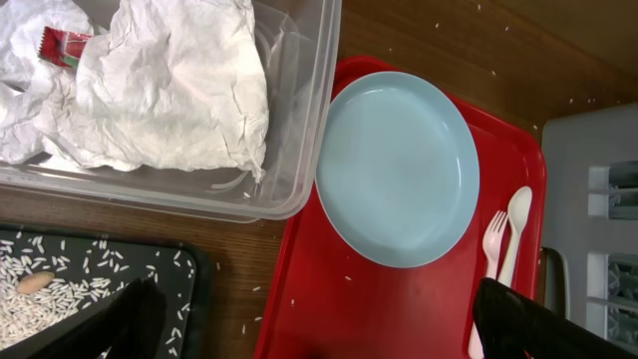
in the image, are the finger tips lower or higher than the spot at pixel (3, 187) lower
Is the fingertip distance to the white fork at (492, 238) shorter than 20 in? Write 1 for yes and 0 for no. 1
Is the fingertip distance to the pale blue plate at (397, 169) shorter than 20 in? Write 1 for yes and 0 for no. 1
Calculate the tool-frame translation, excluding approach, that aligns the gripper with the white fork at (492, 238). right 7.5 in, then down 5.5 in
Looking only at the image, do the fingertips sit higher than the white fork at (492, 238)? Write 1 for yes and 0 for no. 0
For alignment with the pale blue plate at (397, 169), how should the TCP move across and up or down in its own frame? right 3.0 in, then down 2.3 in
